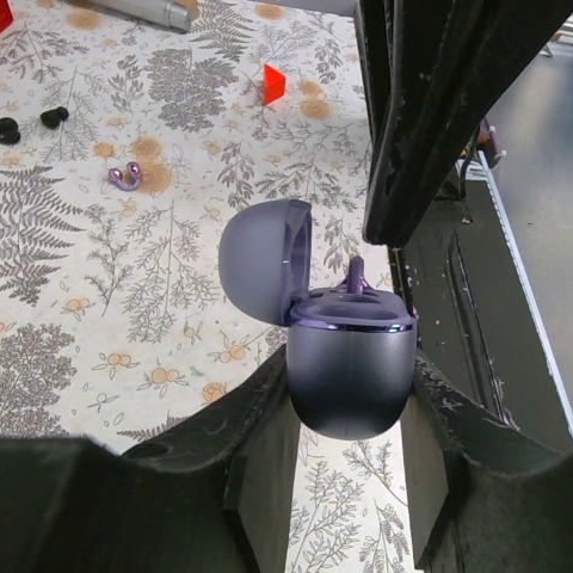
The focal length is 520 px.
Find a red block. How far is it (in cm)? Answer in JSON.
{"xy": [272, 76], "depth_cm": 58.8}
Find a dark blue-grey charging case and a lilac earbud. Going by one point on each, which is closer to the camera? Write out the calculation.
Dark blue-grey charging case: at (350, 346), depth ≈ 9.7 cm
Lilac earbud: at (129, 182), depth ≈ 48.8 cm
Depths: 9.7 < 48.8
Closer to the camera: dark blue-grey charging case
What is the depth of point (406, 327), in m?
0.101
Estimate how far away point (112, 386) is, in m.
0.376
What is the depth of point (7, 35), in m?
0.572
